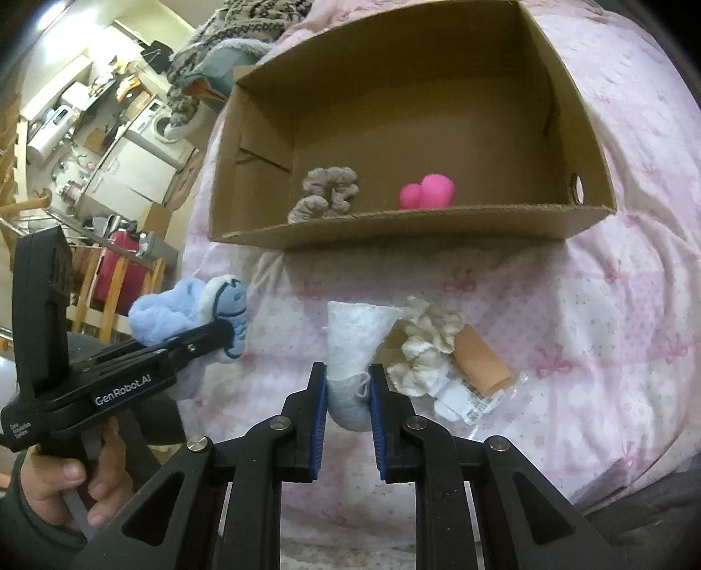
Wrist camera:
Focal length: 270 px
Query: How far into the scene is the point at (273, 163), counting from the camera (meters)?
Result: roughly 0.263 meters
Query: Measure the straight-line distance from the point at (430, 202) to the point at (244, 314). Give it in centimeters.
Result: roughly 15.9 centimeters
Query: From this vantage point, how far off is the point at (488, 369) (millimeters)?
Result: roughly 139 millimeters
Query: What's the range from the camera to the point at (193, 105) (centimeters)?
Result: roughly 55.3 centimeters
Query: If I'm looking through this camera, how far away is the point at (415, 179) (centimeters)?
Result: roughly 21.7 centimeters
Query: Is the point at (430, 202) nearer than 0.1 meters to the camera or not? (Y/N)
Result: N
